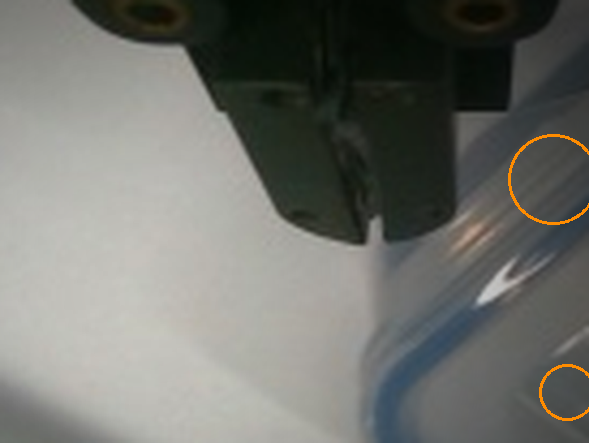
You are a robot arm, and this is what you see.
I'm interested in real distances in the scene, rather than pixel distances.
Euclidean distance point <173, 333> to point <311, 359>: 0.03 m
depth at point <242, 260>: 0.19 m
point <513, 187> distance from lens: 0.13 m
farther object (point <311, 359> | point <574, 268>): point <311, 359>
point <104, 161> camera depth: 0.18 m
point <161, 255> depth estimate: 0.19 m
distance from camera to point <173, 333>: 0.20 m
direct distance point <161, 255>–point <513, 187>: 0.08 m
